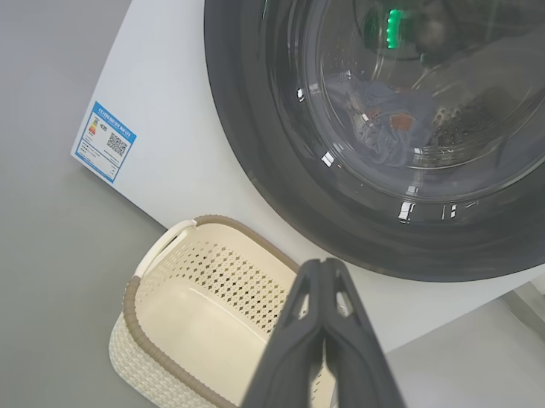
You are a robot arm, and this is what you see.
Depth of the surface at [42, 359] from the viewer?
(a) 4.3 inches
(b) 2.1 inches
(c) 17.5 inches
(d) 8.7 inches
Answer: c
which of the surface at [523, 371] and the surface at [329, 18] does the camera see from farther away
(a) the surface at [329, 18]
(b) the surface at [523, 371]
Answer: b
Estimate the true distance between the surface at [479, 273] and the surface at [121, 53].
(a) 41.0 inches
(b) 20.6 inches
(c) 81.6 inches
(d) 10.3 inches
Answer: b
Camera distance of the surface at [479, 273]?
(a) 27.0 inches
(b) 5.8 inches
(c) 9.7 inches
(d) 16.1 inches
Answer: d
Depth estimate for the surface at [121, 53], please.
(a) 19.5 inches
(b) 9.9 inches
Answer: a
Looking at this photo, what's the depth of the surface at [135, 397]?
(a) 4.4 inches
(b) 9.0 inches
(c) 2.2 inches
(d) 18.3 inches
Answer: d
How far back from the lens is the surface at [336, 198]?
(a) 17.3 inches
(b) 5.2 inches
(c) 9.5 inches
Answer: a
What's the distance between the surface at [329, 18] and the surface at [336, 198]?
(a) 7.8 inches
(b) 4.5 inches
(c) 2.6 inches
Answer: a
